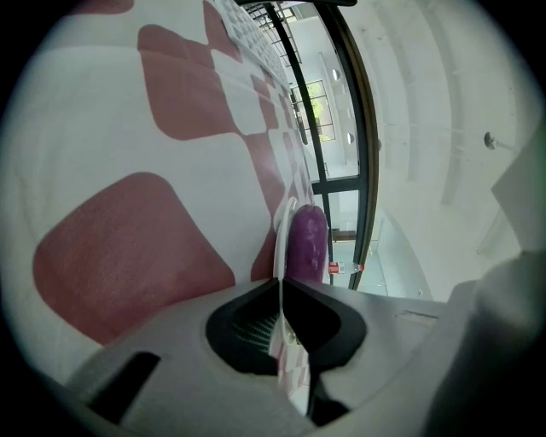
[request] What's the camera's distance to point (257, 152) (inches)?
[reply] 5.0 inches
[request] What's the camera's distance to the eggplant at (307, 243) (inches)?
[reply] 4.9 inches
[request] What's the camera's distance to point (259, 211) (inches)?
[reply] 4.4 inches
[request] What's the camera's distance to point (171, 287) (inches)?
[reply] 1.6 inches
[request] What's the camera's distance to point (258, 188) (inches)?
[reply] 4.9 inches
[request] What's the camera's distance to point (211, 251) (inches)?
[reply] 2.5 inches
